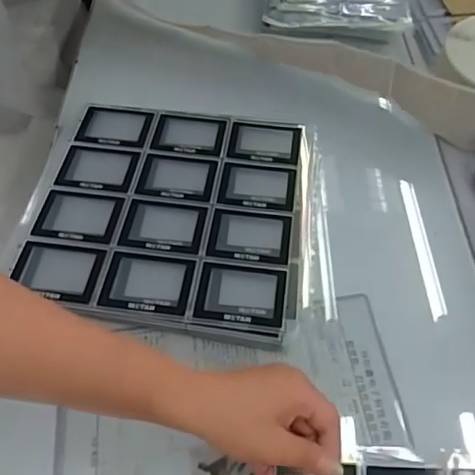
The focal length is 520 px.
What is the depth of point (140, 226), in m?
0.566
